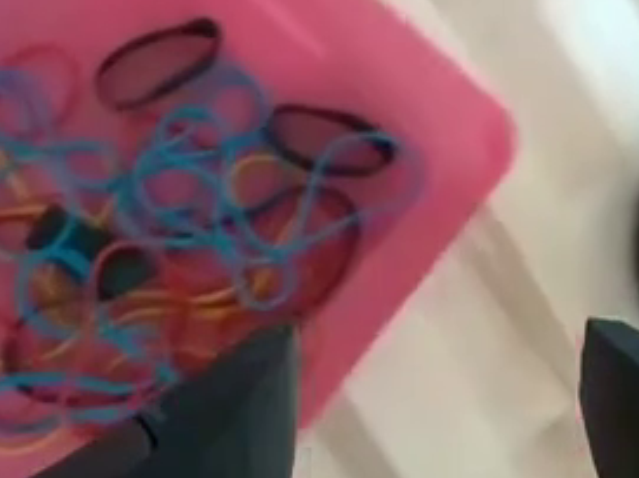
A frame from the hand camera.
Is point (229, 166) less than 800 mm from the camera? yep
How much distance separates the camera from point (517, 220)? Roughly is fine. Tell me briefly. Looks like 350 mm.
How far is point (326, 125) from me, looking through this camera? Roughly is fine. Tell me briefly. About 333 mm.
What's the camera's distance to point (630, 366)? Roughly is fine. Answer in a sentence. The camera is 86 mm from point (630, 366).
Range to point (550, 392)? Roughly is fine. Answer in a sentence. It's 348 mm away.
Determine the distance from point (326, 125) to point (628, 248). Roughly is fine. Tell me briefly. Roughly 156 mm in a straight line.
